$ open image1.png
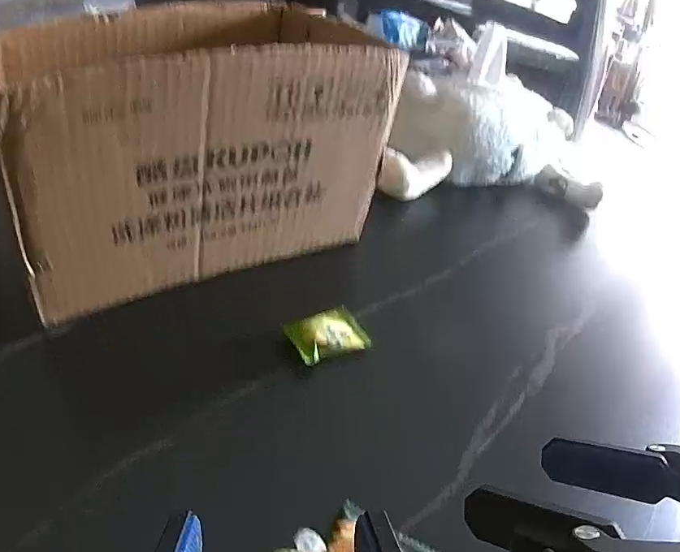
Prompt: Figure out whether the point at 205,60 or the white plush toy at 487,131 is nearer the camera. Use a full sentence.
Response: Weighing the white plush toy at 487,131 against the point at 205,60 for camera distance, the nearer is the point at 205,60.

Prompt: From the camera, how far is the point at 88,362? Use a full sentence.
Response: In camera coordinates, the point at 88,362 has a depth of 0.244 m.

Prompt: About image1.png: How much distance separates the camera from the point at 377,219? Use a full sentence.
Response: Relative to the camera, the point at 377,219 sits at a depth of 0.409 m.

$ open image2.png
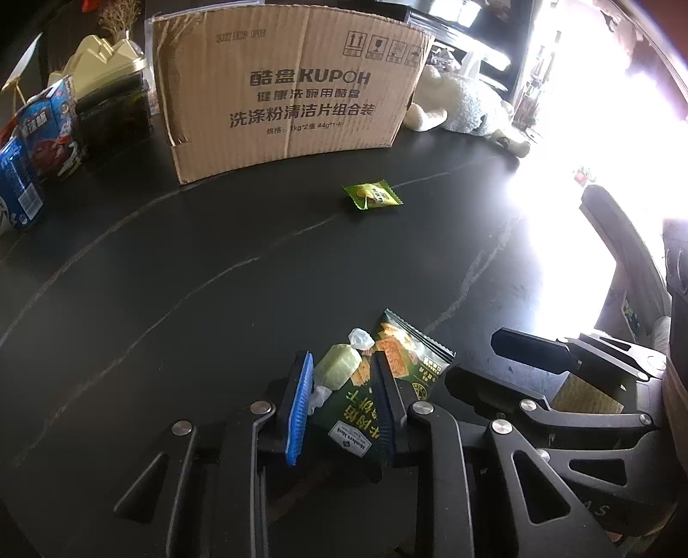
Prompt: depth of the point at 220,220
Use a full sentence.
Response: The point at 220,220 appears at a camera distance of 0.176 m.

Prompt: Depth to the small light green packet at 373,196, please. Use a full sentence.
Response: Seen from the camera, the small light green packet at 373,196 lies at a depth of 0.199 m.

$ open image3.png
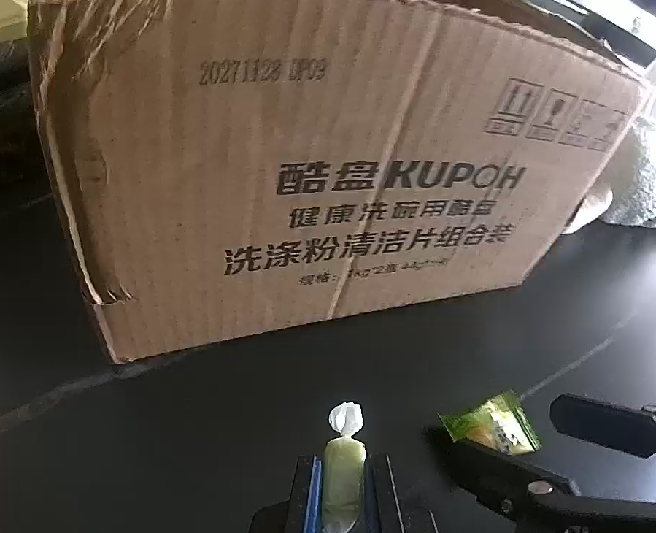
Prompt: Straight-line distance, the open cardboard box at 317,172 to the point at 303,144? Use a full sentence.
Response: A string stretched from the open cardboard box at 317,172 to the point at 303,144 would measure 0.013 m.

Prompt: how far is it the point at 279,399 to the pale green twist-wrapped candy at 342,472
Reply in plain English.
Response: Straight-line distance, the point at 279,399 to the pale green twist-wrapped candy at 342,472: 0.071 m.

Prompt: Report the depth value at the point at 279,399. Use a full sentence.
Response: The point at 279,399 appears at a camera distance of 0.179 m.

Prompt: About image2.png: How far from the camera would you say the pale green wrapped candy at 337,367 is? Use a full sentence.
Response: The pale green wrapped candy at 337,367 sits 0.127 m from the camera.

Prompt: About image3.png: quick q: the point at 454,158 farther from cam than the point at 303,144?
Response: yes

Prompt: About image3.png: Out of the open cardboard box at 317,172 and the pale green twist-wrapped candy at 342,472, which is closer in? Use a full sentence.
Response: Out of the open cardboard box at 317,172 and the pale green twist-wrapped candy at 342,472, closest to the camera is the pale green twist-wrapped candy.

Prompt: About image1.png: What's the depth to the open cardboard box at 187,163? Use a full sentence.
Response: The open cardboard box at 187,163 has a depth from the camera of 0.248 m.

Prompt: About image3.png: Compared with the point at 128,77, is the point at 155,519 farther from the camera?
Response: yes

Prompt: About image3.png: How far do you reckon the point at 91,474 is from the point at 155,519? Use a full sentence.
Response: The vector from the point at 91,474 to the point at 155,519 has a length of 0.032 m.

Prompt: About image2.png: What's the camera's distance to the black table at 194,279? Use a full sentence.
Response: From the lens, the black table at 194,279 is about 0.150 m away.

